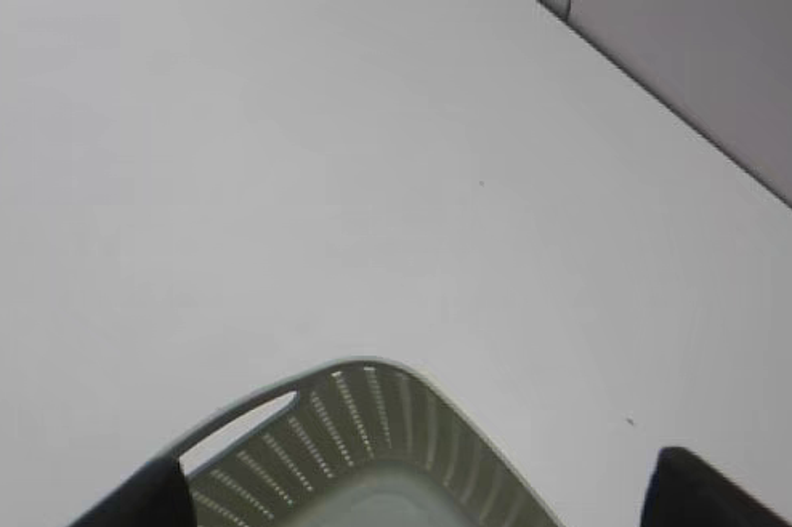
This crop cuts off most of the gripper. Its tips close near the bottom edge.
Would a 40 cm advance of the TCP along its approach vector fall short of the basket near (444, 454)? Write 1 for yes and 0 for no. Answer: 0
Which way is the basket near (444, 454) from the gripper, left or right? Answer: That's right.
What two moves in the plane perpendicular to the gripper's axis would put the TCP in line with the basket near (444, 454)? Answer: Shift 1.2 cm right and 9.8 cm down.
